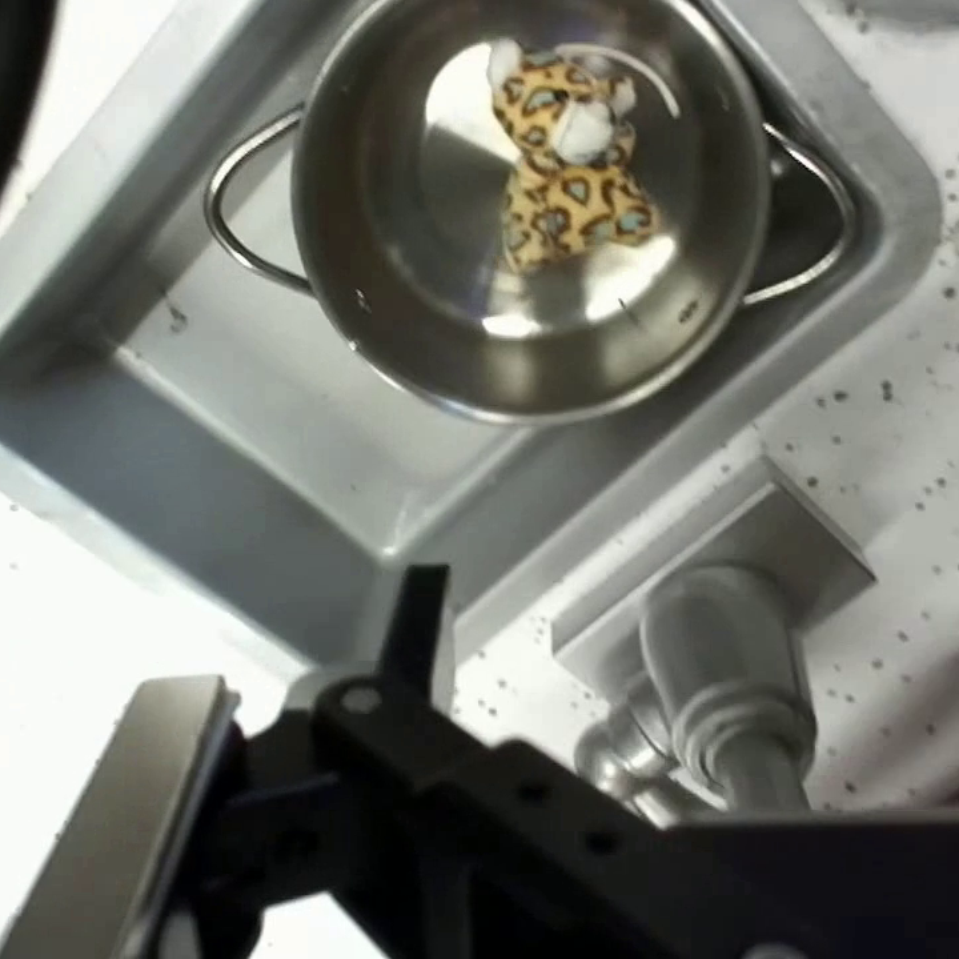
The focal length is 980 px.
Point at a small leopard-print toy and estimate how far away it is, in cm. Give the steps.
Position in the image: (578, 199)
Edge pixels: (566, 58), (582, 253)
Apparent size = √((582 − 566)² + (253 − 58)²) = 196 px
Actual size ≈ 5.7 cm
Distance from the camera = focal length × actual size ÷ apparent size = 980 × 5.7 ÷ 196 = 28.5 cm
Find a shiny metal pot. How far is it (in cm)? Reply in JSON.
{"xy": [530, 354], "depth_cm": 31.2}
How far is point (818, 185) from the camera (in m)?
0.275
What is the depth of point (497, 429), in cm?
35.4
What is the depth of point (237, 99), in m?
0.258
